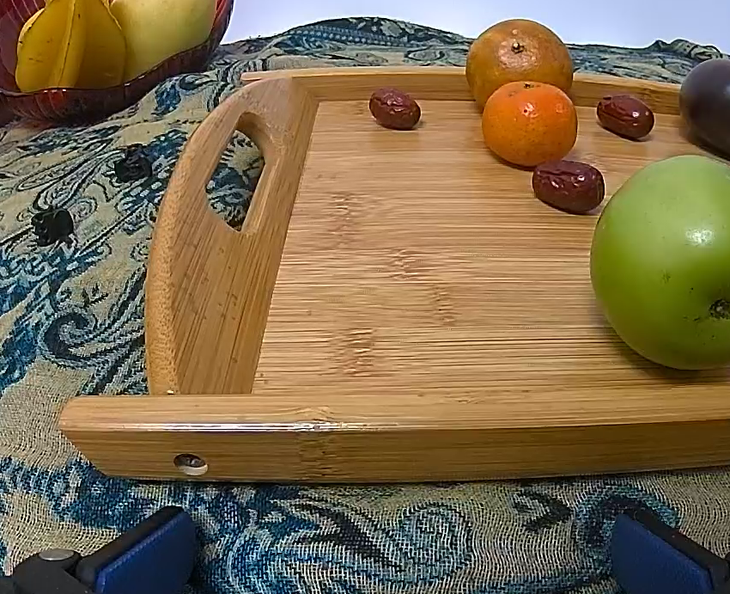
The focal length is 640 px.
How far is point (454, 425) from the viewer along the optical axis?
0.138 m

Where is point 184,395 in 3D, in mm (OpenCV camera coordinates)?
(-43, 23, 147)

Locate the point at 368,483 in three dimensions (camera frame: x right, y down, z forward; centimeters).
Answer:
(0.1, 4.6, 15.5)

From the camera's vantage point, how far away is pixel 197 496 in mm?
156

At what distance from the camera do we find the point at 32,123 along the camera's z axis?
0.453m

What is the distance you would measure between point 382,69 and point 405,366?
8.64 inches

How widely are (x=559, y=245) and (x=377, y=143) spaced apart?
0.110 m

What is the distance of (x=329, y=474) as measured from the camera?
149 millimetres

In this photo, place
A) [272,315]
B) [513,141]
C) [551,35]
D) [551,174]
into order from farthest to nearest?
[551,35] > [513,141] > [551,174] > [272,315]

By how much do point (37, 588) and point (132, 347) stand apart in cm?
13.4

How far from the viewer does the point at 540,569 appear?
0.137m

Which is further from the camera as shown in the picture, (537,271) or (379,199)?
(379,199)

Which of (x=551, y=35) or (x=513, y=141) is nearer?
(x=513, y=141)

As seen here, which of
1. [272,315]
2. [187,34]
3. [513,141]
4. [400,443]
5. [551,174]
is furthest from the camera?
[187,34]

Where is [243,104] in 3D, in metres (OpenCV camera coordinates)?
(-0.054, -0.085, 0.270)

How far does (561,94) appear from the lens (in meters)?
0.262

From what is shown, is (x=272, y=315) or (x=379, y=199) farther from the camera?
(x=379, y=199)

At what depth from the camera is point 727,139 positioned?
280 millimetres

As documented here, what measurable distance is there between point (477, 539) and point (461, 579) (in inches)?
0.45

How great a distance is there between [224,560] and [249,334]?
68 mm

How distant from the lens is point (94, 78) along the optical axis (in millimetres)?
407

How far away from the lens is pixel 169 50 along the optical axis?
0.422 m

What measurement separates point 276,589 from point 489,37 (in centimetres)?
26.8
